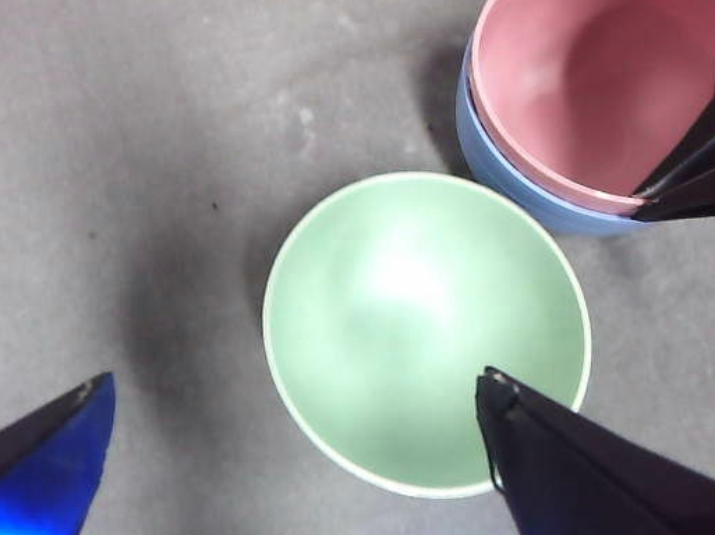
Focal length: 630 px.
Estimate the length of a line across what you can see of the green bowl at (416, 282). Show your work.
True size ~ 15.1 cm
Edges: (307, 435), (537, 224)
Size in pixels = sqrt((537 - 307)**2 + (435 - 224)**2) = 312 px
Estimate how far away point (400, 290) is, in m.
0.367
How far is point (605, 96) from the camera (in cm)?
39.8
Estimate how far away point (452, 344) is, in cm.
35.6
